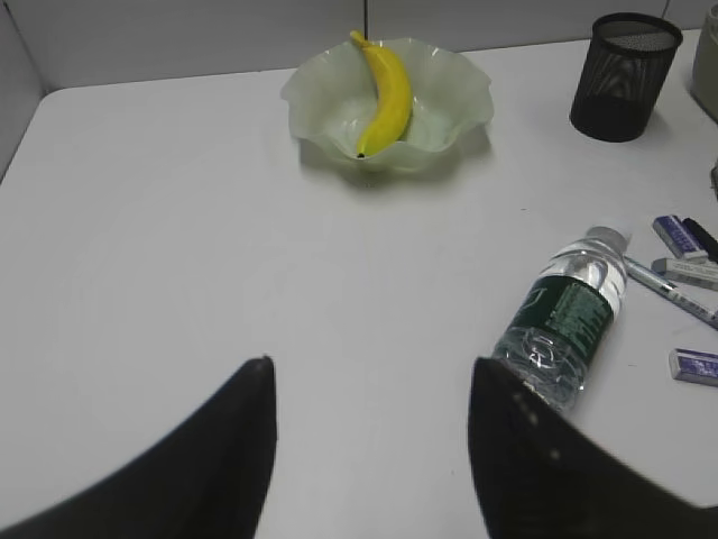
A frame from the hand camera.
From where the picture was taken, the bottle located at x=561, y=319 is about 0.363 meters away.
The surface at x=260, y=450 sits 0.105 meters from the camera.
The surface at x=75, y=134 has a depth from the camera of 0.612 meters.
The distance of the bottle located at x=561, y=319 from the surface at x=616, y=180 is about 0.243 meters.
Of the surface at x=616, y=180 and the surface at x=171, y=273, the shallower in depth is the surface at x=171, y=273.
